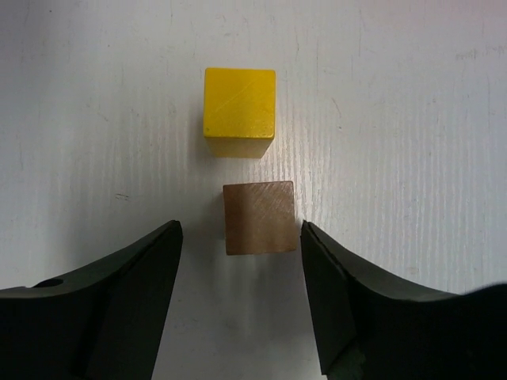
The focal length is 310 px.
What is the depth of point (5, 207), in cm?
14.6
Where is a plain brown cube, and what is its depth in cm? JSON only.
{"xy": [259, 209], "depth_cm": 10.5}
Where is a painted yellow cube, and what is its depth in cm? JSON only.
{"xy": [240, 96], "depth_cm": 10.5}
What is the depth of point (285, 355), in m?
0.154
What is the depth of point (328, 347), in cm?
9.4
